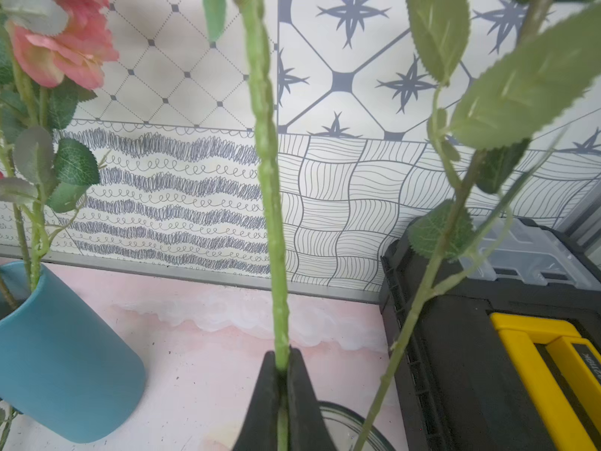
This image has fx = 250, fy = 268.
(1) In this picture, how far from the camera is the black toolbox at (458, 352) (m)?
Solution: 0.236 m.
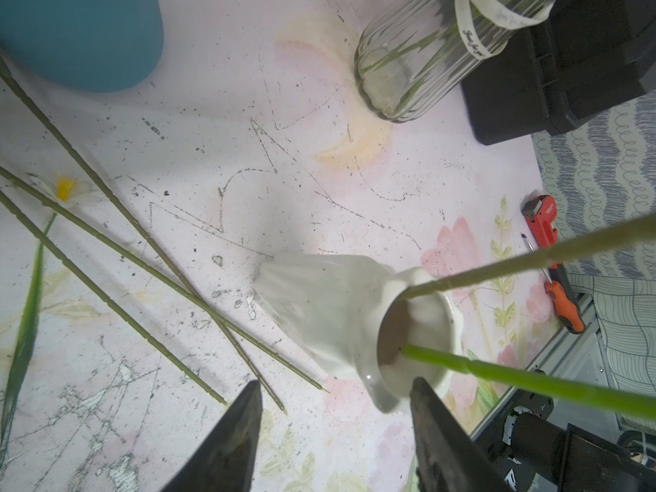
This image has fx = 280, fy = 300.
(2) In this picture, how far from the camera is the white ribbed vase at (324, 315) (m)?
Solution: 0.121 m.
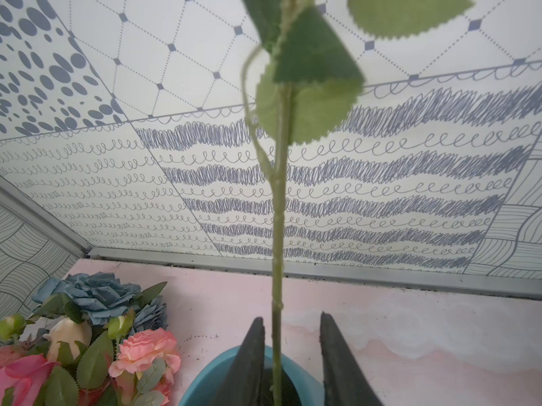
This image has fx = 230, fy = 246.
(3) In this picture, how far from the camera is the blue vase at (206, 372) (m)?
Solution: 0.120 m.
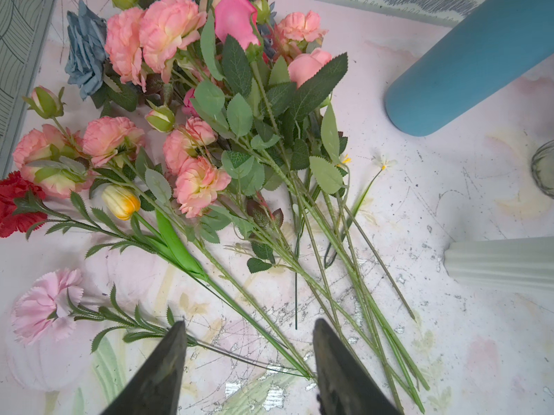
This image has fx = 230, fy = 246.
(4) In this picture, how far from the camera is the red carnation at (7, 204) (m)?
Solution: 0.211 m.
